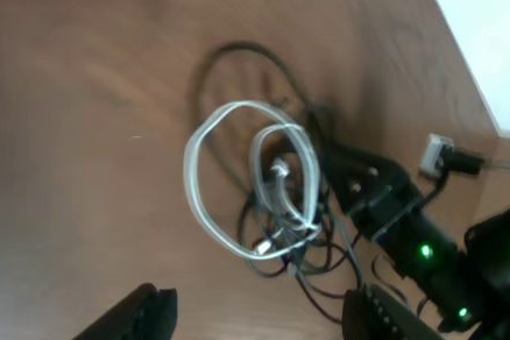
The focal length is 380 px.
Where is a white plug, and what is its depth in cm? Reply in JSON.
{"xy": [438, 142], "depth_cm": 36.9}
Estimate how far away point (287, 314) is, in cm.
46.6
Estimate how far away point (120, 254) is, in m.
0.29
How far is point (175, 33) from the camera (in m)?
0.28
